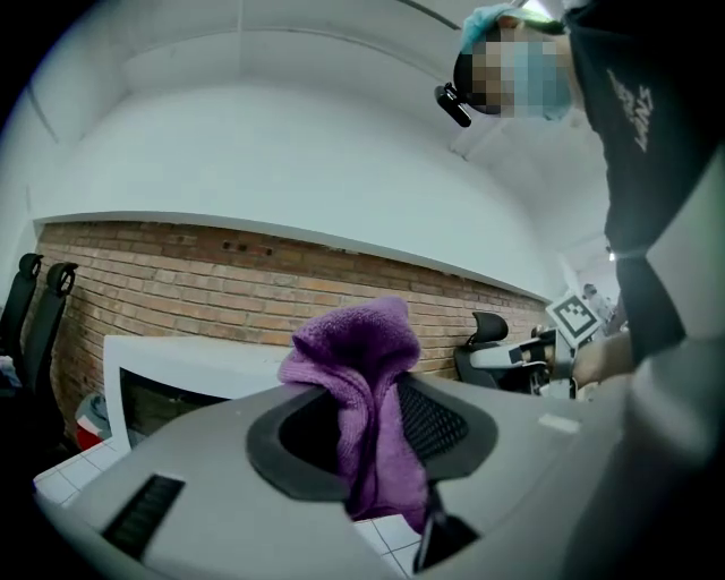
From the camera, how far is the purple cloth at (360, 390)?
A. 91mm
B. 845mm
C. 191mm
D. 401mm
A

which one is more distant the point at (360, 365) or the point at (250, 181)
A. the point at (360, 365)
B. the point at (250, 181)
B

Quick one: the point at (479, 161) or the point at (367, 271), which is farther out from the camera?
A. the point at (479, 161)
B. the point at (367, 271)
A

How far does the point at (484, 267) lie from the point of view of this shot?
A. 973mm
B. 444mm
A

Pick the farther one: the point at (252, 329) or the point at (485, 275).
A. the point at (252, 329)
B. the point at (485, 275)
B

